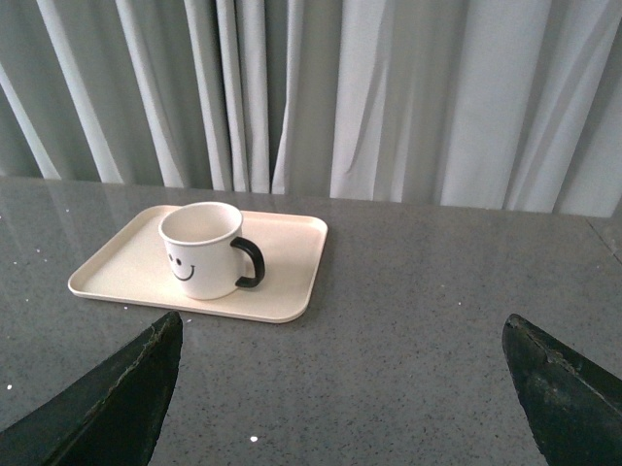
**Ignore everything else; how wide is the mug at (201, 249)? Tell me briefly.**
From the image, the width of the mug at (201, 249) is estimated at 9.2 centimeters.

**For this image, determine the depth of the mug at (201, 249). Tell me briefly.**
From the viewpoint of this photo, the mug at (201, 249) is 41.9 centimeters away.

